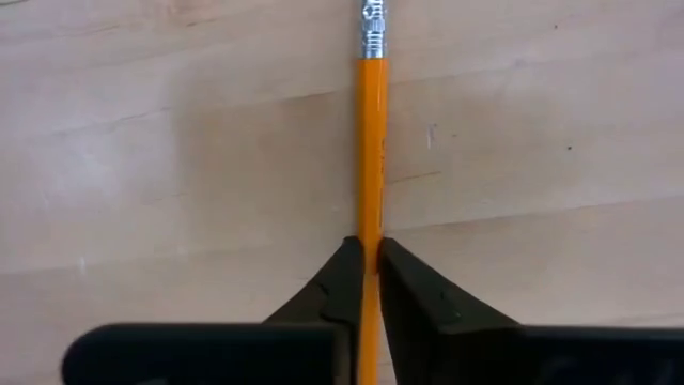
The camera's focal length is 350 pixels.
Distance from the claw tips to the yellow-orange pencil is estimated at 2 in.
